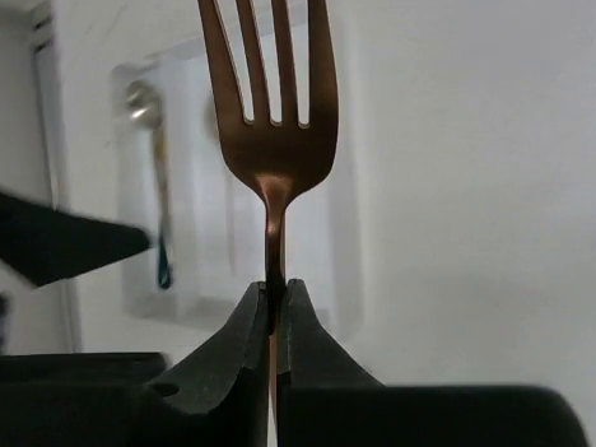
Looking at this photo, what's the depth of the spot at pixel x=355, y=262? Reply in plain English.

Its depth is about 16.0 inches.

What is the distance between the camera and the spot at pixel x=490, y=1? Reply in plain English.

Depth: 13.2 inches.

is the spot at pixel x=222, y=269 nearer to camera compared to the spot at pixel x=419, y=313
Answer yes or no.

no

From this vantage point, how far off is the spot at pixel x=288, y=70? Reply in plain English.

It's about 5.2 inches away.

